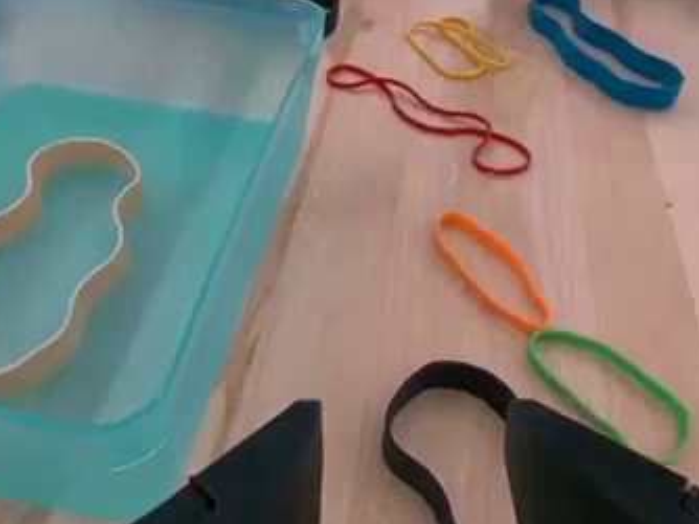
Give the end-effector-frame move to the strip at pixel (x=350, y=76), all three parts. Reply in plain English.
Using the gripper's own axes, the move from the fingertips to the strip at pixel (x=350, y=76) is 0.9 cm to the left, 4.3 cm up and 34.3 cm forward.
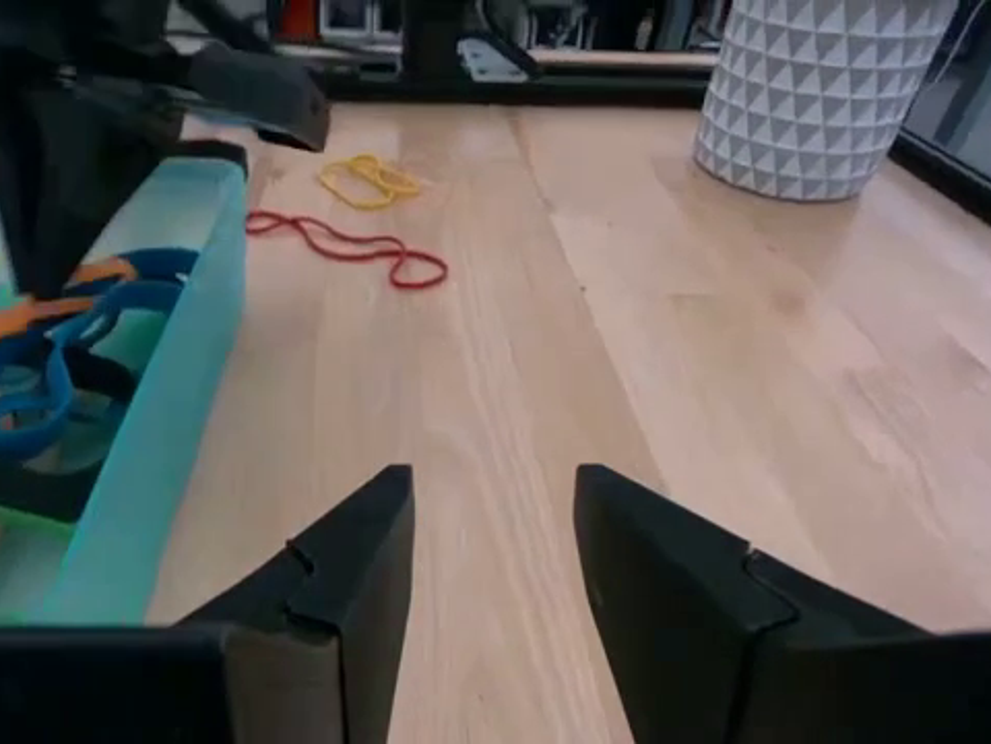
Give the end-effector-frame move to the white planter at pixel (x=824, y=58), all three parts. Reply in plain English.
Using the gripper's own axes, the move from the fingertips to the white planter at pixel (x=824, y=58) is 23.3 cm to the right, 9.5 cm up and 35.4 cm forward.
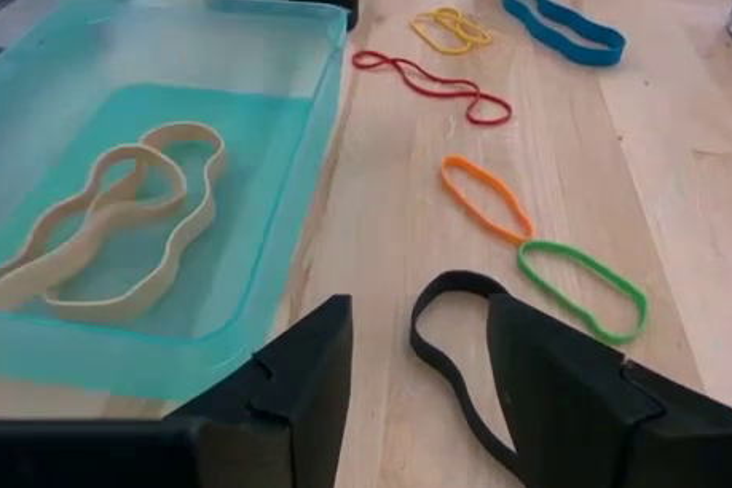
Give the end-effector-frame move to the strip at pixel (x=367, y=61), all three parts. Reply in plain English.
Using the gripper's own axes, the move from the fingertips to the strip at pixel (x=367, y=61) is 1.1 cm to the left, 3.4 cm up and 34.0 cm forward.
